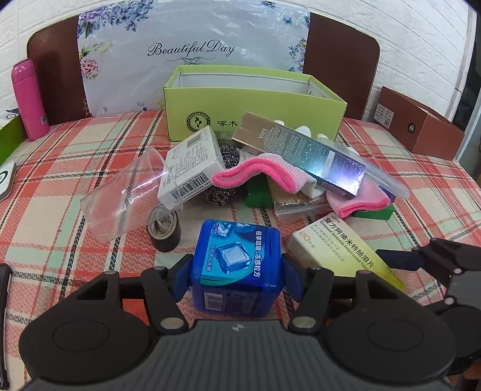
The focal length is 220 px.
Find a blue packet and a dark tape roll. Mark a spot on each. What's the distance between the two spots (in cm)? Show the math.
Blue packet: at (236, 263), depth ~ 12.7 cm
Dark tape roll: at (164, 231), depth ~ 19.2 cm
Gap across the image ~ 6.5 cm
Depth gap = 19.2 - 12.7 = 6.5 cm
Distance = sqrt(gap across the image**2 + depth gap**2) = sqrt(6.5**2 + 6.5**2) = 9.2 cm
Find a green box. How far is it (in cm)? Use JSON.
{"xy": [203, 95], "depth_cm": 27.3}
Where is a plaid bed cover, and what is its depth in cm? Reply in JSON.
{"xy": [49, 247], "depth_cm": 17.3}
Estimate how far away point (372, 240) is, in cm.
22.5
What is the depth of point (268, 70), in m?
0.388
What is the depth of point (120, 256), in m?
0.184
